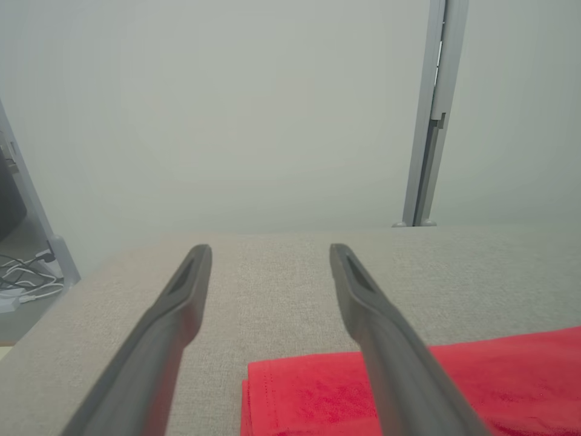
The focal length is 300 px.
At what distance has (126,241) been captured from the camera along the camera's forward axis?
0.801 m

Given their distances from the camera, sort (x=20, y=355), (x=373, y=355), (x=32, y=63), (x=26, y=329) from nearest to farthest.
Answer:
1. (x=373, y=355)
2. (x=20, y=355)
3. (x=32, y=63)
4. (x=26, y=329)

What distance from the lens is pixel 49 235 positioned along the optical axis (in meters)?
0.780

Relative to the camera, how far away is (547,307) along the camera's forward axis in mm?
294

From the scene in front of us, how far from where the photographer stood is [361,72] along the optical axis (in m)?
0.614

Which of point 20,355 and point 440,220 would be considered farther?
point 440,220

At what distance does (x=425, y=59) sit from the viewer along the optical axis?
605 millimetres

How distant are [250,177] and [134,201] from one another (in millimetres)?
312

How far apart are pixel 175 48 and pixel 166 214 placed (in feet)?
1.287

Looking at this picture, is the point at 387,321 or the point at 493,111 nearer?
the point at 387,321

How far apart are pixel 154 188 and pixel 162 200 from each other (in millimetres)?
36

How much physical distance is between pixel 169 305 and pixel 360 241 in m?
0.382

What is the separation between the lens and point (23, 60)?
57.6cm

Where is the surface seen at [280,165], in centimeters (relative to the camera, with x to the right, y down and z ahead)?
(-2.4, -12.4, 69.7)

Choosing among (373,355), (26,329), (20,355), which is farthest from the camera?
(26,329)

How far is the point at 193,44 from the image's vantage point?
1.905 feet

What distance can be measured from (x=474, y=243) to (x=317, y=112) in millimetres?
400

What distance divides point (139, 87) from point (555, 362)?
760mm

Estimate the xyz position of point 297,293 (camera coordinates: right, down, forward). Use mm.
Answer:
(7, 83, 331)

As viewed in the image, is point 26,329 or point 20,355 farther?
point 26,329

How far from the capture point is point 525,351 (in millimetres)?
235

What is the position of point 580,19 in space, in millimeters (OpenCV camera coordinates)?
(575, -393, 566)

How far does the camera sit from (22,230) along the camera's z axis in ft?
4.746
